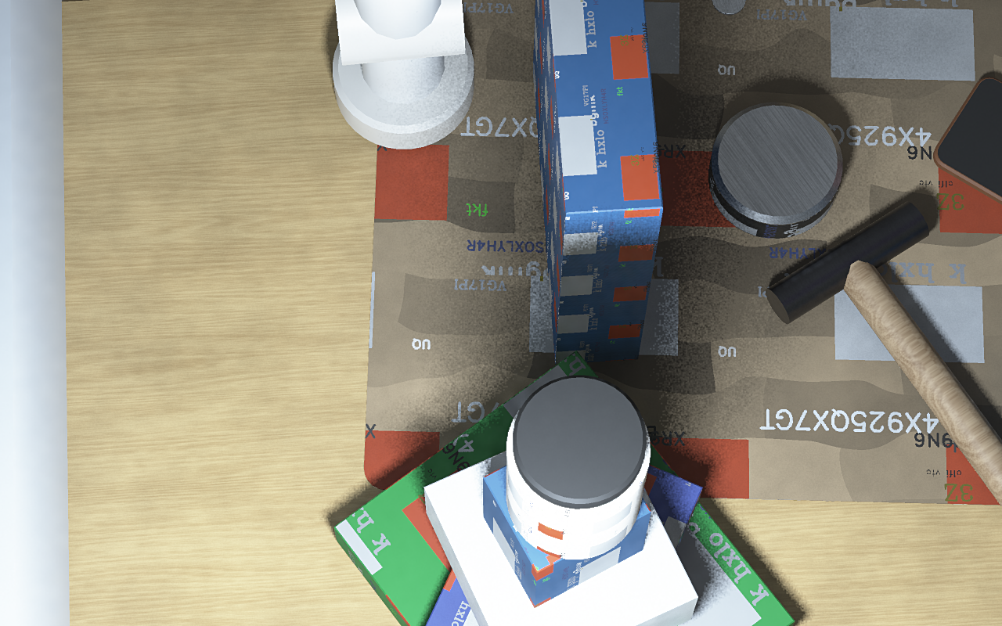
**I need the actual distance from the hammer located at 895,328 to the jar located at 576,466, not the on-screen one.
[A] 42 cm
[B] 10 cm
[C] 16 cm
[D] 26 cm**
[A] 42 cm

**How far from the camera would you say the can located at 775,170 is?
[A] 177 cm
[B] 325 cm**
[A] 177 cm

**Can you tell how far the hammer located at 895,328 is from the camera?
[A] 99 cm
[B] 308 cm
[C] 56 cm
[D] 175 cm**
[D] 175 cm

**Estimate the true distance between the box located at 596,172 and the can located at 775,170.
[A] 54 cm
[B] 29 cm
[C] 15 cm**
[B] 29 cm

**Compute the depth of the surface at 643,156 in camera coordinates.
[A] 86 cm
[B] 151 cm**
[B] 151 cm

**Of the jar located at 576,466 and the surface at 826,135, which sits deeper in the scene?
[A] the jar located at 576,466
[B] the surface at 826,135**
[B] the surface at 826,135

